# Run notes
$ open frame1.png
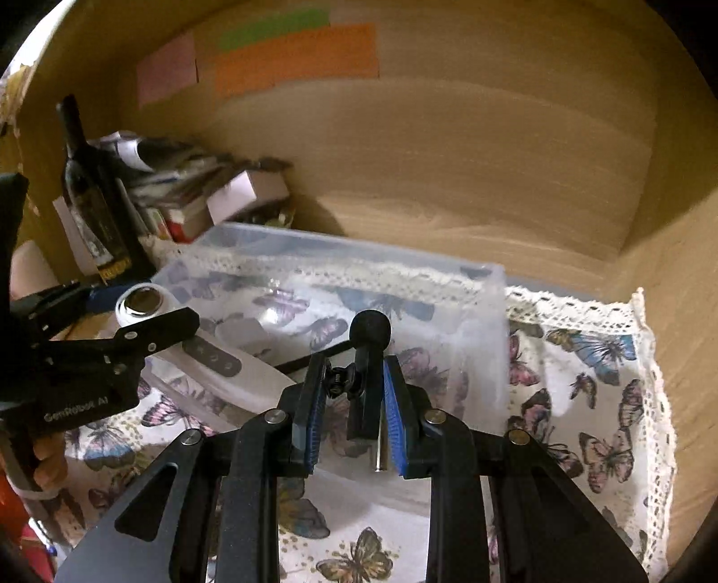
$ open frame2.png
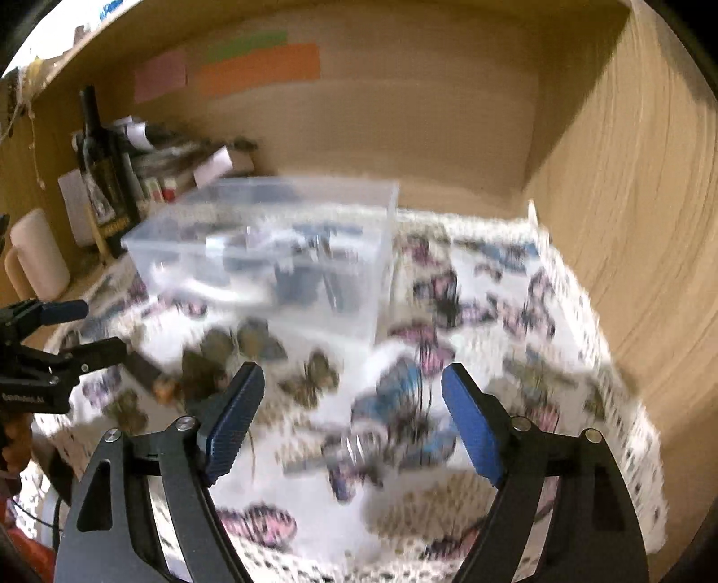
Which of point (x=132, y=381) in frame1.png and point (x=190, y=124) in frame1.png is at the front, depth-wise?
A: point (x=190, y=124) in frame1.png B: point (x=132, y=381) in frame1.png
B

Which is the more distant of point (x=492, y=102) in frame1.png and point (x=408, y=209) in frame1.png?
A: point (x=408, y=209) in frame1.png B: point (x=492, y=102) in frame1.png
A

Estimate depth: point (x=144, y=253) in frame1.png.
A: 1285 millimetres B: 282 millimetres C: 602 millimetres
B

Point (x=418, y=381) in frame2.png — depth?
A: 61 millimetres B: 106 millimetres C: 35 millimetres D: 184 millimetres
D

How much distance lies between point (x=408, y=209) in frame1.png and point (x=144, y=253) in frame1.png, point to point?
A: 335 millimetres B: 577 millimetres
A

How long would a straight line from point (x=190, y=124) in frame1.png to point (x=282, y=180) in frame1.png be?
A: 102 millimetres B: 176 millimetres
B

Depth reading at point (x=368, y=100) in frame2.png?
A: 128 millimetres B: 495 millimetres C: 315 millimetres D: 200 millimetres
C

